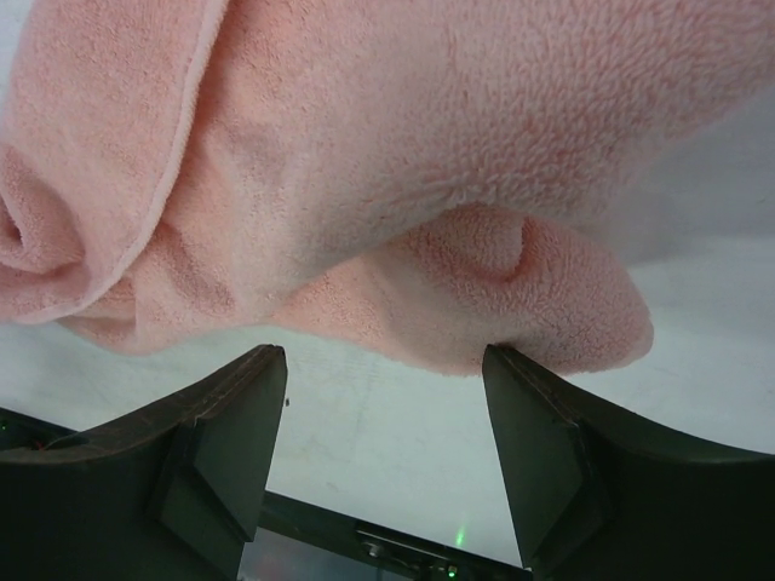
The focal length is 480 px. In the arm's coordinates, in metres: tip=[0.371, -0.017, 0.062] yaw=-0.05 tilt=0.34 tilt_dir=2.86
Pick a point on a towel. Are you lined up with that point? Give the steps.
Towel: pixel (385, 176)
Spot straight below the gripper: (389, 316)
Offset right in the picture ≈ 0.004 m
Offset up in the picture ≈ 0.063 m
Picture right, in the arm's axes = (cos(yaw), sin(yaw)) = (cos(-0.05), sin(-0.05)) = (0.999, -0.050)
Picture up, in the arm's axes = (-sin(yaw), cos(yaw)) = (0.050, 0.999)
Move = offset right × picture right + offset up × picture up = 0.004 × (0.999, -0.050) + 0.063 × (0.050, 0.999) = (0.007, 0.063) m
Goal = tip + move = (0.371, -0.017) + (0.007, 0.063) = (0.378, 0.046) m
Distance to move = √(0.007² + 0.063²) = 0.063 m
Lined up (within 0.02 m)? 0.063 ≥ 0.02, so no
